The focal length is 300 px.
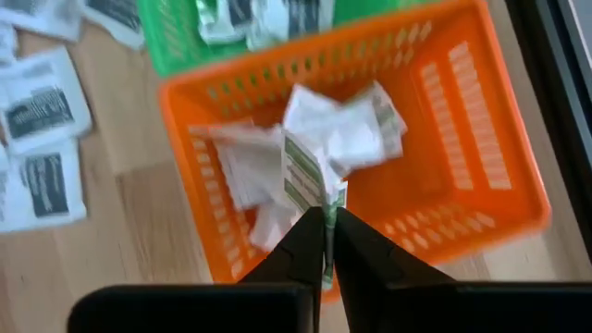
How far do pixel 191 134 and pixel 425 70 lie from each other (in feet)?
0.452

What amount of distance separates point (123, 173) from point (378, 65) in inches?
6.60

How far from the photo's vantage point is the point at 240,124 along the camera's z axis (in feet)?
0.604

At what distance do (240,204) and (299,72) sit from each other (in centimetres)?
7.5

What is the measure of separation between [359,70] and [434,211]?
95 mm

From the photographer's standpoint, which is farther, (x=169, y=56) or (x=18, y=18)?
(x=18, y=18)

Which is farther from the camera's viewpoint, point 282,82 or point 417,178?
point 417,178

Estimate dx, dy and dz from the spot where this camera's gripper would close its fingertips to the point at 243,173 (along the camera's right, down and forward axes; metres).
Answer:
(-0.041, -0.016, 0.049)

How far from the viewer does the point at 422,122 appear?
18.9cm

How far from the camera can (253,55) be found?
5.21 inches

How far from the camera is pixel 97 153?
7.23 inches

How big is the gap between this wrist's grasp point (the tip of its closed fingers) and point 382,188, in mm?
88

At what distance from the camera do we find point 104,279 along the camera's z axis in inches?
7.12

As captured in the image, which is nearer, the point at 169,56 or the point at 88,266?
the point at 169,56

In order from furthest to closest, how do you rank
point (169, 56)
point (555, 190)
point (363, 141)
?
point (555, 190)
point (363, 141)
point (169, 56)

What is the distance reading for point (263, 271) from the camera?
0.062 meters

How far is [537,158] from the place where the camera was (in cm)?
19.2

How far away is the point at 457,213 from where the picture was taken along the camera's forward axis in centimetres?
17.0

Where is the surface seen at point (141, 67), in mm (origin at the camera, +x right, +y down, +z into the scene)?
(-100, -63, 187)

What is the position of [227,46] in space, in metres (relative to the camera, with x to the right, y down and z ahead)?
(-0.046, -0.075, 0.186)

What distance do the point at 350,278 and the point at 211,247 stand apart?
0.073m

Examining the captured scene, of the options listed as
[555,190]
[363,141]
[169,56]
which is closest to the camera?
[169,56]

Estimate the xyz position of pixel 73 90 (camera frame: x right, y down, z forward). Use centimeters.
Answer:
(-14.1, -4.8, 18.4)

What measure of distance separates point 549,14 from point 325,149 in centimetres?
16.3

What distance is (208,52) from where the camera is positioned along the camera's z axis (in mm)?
183

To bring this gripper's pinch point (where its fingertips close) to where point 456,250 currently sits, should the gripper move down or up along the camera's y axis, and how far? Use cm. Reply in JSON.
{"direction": "down", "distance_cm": 1.9}

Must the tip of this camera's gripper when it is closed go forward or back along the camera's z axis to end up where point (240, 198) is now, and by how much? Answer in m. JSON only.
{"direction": "forward", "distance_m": 0.050}
